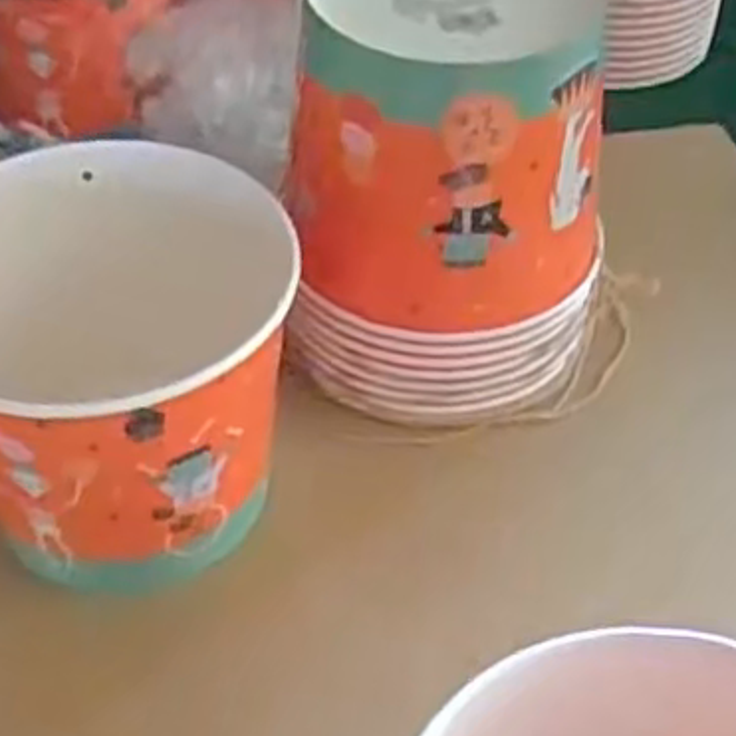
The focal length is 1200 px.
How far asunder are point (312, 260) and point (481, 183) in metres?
0.093

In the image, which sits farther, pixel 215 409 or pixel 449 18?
pixel 449 18

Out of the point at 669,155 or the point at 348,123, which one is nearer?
the point at 348,123

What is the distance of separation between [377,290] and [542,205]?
0.279 ft

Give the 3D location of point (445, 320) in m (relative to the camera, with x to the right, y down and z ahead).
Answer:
(0.036, -0.022, 0.559)

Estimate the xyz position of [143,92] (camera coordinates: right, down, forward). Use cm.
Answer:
(-13.6, -16.7, 73.1)

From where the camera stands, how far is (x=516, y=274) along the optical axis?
21.25 inches

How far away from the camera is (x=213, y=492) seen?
49.3 cm

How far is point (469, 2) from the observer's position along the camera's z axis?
527 mm

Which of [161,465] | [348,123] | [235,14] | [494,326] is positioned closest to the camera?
[161,465]

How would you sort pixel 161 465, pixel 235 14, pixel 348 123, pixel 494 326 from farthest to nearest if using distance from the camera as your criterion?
pixel 235 14
pixel 494 326
pixel 348 123
pixel 161 465

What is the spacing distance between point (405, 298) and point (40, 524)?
19.2 cm

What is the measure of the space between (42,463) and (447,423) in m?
0.220

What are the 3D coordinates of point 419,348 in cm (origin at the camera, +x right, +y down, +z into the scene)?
(2.5, -0.9, 57.3)

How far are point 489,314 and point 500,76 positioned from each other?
0.356ft

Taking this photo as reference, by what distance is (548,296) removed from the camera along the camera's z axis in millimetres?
562

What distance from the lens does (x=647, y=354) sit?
0.630 metres

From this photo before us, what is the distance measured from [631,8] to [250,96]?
0.861ft

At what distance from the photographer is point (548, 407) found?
0.600 meters

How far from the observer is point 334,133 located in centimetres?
51.5

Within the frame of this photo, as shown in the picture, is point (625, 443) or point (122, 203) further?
point (625, 443)

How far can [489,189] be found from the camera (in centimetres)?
51.4

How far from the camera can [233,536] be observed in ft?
1.734
